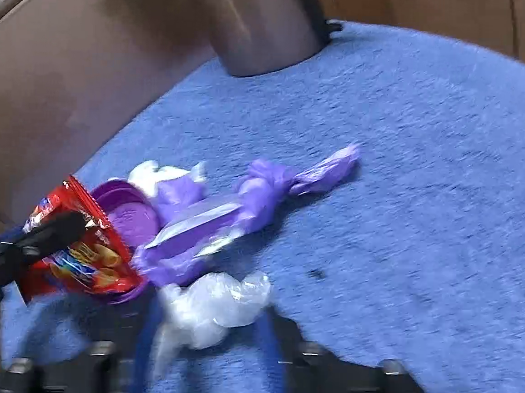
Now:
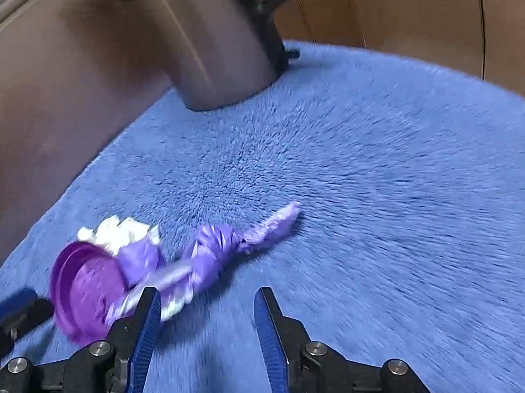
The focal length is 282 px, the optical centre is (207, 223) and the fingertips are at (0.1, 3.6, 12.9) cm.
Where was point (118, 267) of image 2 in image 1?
[152, 211]
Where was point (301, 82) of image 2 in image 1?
[346, 52]
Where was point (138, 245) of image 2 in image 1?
[177, 181]
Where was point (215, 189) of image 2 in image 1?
[261, 140]
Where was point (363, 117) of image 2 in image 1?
[410, 82]
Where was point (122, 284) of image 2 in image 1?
[154, 228]
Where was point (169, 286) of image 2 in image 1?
[214, 219]
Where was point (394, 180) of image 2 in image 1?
[448, 135]
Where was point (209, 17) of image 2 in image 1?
out of view
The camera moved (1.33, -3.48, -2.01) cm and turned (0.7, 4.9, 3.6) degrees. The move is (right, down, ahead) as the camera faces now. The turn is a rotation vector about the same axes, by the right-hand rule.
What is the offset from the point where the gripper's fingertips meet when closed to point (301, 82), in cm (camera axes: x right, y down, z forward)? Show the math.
Same point in image 1: (346, 52)
Lens distortion: too large to triangulate
Depth by eye ≈ 26.7 cm
Right of the camera ≈ 10.3 cm
Down from the camera ≈ -15.4 cm
From the fingertips = (right, down, depth) − fingertips = (10.3, -15.4, 26.7) − (0.1, 3.6, 12.9) = (10.2, -19.0, 13.8) cm
Is that point where the fingertips would close? no
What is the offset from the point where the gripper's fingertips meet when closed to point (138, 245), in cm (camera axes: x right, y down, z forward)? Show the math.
Same point in image 1: (177, 181)
Lens distortion: small
Without the rotation = (177, 181) rotated by (-0.7, -4.9, -3.6) degrees = (150, 187)
Disparity in y = 187 − 245 = -58 px
Pixels from centre = 187 − 223 = -36 px
Depth = (focal length × move down − pixels from centre × move ahead) / disparity = (282 × (-3.48) − (-36) × (-2.01)) / (-58) = (-981.36 − 72.36) / (-58) = -1053.72 / (-58) = 18.2 cm
Right of the camera ≈ -4.6 cm
Down from the camera ≈ 1.5 cm
From the fingertips = (right, down, depth) − fingertips = (-4.6, 1.5, 18.2) − (0.1, 3.6, 12.9) = (-4.7, -2.1, 5.3) cm
Is that point where the fingertips would close? no
